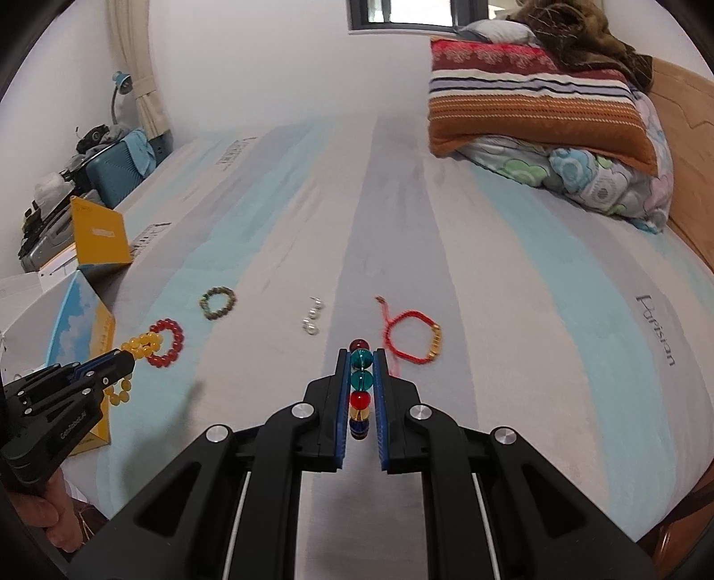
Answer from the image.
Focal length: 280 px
[request] Is point column 309, row 184 nearer than 0.34 metres to the camera or not?
[reply] No.
[request] Is point column 415, row 127 nearer to the camera than point column 541, row 211, or the other way round? Use a full sentence.
[reply] Of point column 541, row 211 and point column 415, row 127, the one in front from the camera's view is point column 541, row 211.
[request] If I'm looking through this camera, how far away is point column 587, row 360 (m)? Roughly is fine. Use a full sentence.
[reply] Relative to the camera, point column 587, row 360 sits at a depth of 0.24 metres.
[request] Could you estimate how far point column 164, row 254 is from the camera (m)? Roughly is fine. Use a full sentence.
[reply] Relative to the camera, point column 164, row 254 sits at a depth of 0.45 metres.
